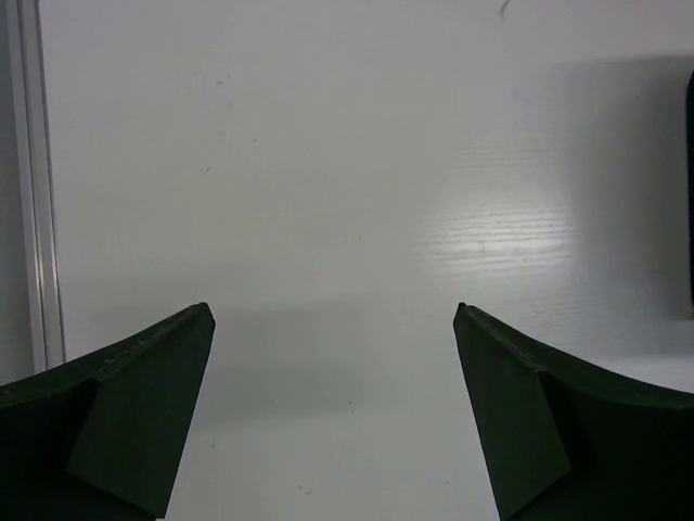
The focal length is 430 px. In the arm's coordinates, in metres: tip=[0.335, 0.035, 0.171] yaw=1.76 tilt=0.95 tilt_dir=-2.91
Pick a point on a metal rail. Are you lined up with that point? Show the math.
Metal rail: at (33, 185)
Going straight down, the gripper lands at: (354, 303)
Error right in the image ≈ -0.245 m
Error up in the image ≈ 0.092 m
Image right, in the arm's axes = (cos(yaw), sin(yaw)) = (cos(1.76), sin(1.76)) = (-0.188, 0.982)
Image up, in the arm's axes = (-sin(yaw), cos(yaw)) = (-0.982, -0.188)
Move = error right × image right + error up × image up = -0.245 × (-0.188, 0.982) + 0.092 × (-0.982, -0.188) = (-0.044, -0.258) m
Target = tip + move = (0.335, 0.035) + (-0.044, -0.258) = (0.291, -0.223) m
Length of the move = √((-0.044)² + (-0.258)²) = 0.262 m
Lined up (within 0.02 m)? 0.262 ≥ 0.02, so no
